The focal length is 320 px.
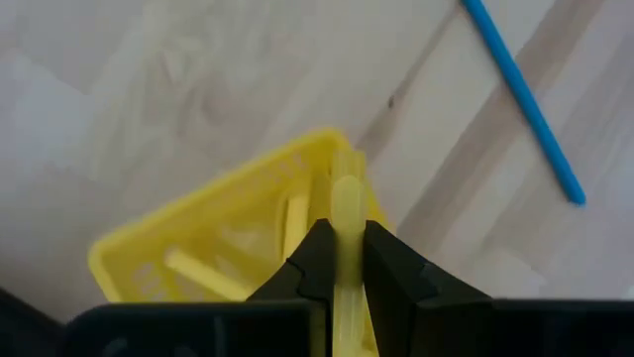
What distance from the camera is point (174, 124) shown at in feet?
0.58

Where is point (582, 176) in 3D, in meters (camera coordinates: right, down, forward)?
(0.161, -0.003, 0.194)

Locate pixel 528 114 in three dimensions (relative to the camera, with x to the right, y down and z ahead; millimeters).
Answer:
(122, -39, 186)

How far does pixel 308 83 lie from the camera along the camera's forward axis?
179 millimetres

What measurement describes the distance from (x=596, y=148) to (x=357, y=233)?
0.19 metres

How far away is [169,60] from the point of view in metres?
0.17

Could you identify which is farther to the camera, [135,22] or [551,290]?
[551,290]

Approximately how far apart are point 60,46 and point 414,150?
201 mm

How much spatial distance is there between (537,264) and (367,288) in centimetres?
16.4

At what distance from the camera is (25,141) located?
0.17 m

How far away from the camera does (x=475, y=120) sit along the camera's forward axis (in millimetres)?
187

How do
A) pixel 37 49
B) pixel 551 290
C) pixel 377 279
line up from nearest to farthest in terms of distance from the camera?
pixel 377 279 → pixel 37 49 → pixel 551 290

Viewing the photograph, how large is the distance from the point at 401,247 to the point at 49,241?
0.648ft

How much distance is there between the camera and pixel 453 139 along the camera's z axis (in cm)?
18.7

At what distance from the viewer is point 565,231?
0.643 ft

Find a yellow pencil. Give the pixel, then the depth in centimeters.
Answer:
[345,198], 9.1 centimeters

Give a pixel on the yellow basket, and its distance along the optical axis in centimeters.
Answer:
(188, 247), 16.1 centimeters

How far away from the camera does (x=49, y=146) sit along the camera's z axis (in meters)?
0.17

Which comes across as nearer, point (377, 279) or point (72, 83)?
point (377, 279)
